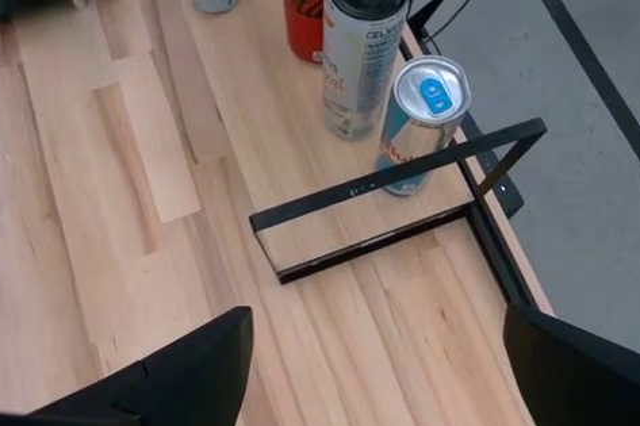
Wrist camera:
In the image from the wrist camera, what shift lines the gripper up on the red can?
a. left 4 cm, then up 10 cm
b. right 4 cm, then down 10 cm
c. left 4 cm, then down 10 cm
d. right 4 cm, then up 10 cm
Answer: a
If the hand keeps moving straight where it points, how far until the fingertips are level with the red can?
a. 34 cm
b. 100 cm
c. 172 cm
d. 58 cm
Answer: a
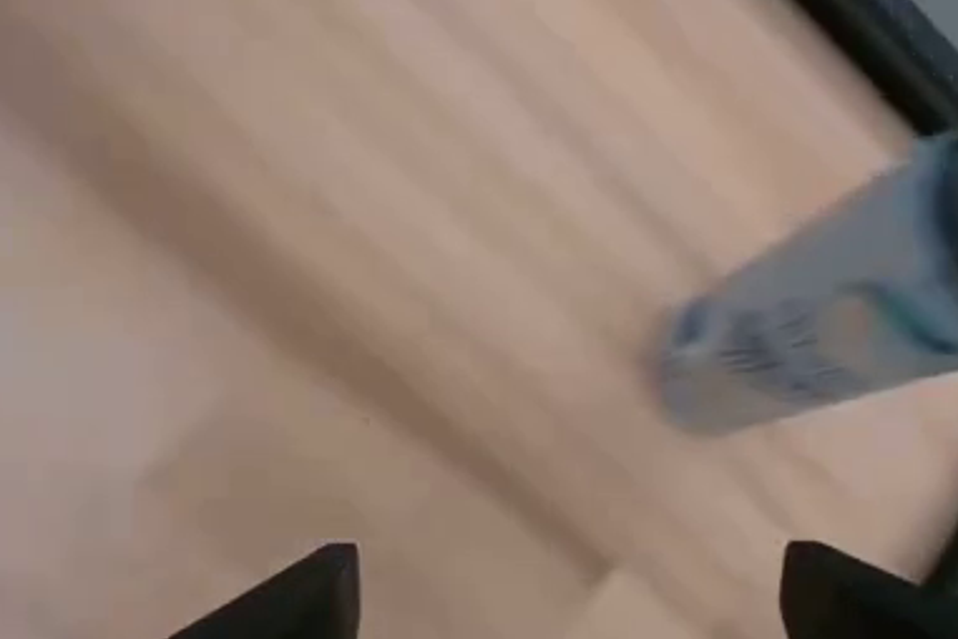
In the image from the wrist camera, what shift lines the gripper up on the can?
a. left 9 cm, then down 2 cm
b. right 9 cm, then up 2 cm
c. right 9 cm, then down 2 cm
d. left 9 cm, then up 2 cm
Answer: b
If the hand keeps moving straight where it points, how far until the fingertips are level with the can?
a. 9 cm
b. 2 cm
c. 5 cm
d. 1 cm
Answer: a
